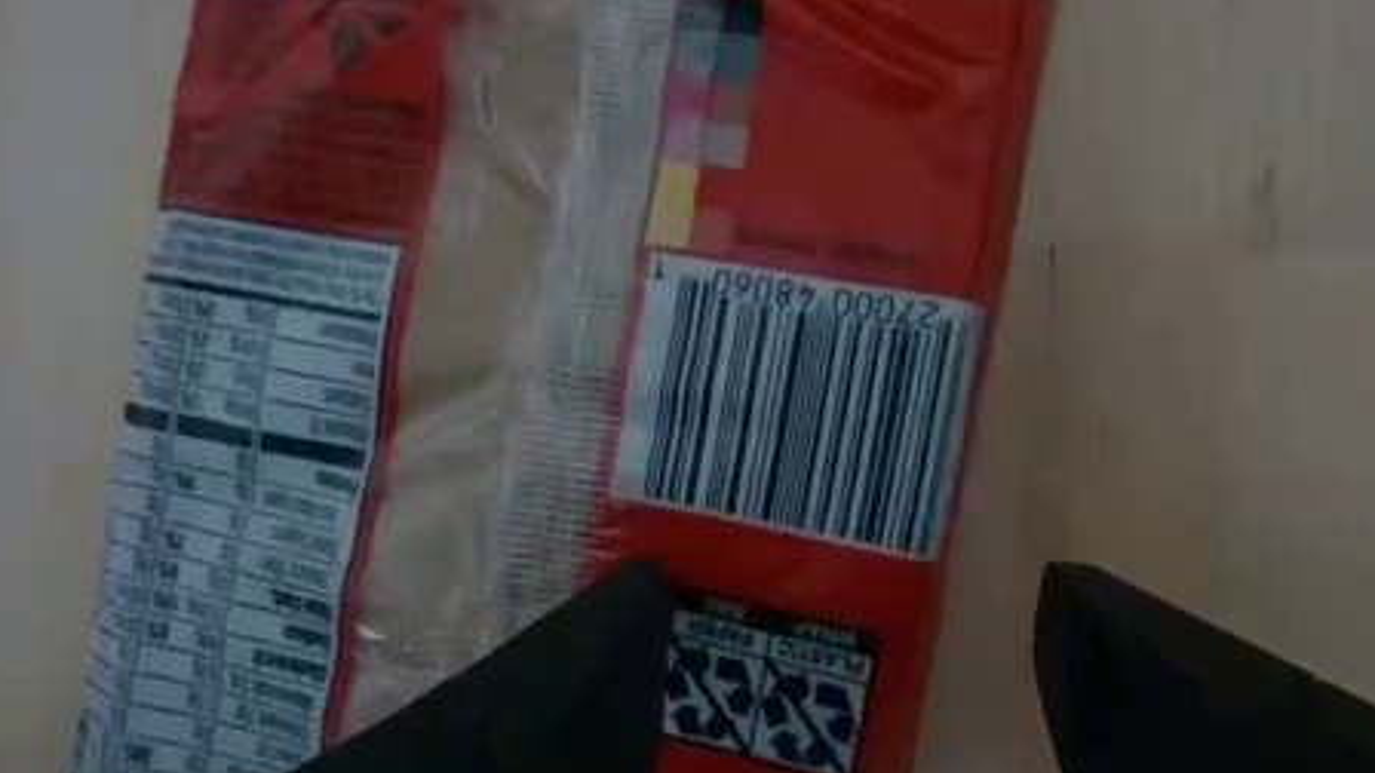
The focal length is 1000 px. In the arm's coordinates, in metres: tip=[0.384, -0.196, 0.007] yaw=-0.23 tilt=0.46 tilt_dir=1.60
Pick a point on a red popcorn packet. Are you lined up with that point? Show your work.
Red popcorn packet: at (799, 427)
Where the gripper would land: (866, 609)
Gap right in the image ≈ -0.007 m
Gap up in the image ≈ 0.020 m
Image right, in the arm's axes = (cos(yaw), sin(yaw)) = (cos(-0.23), sin(-0.23)) = (0.974, -0.228)
Image up, in the arm's axes = (-sin(yaw), cos(yaw)) = (0.228, 0.974)
Move = gap right × image right + gap up × image up = -0.007 × (0.974, -0.228) + 0.020 × (0.228, 0.974) = (-0.002, 0.021) m
New position = tip + move = (0.384, -0.196) + (-0.002, 0.021) = (0.382, -0.175) m
Distance to move = √((-0.002)² + 0.021²) = 0.021 m
Lined up (within 0.02 m)? 0.021 ≥ 0.02, so no
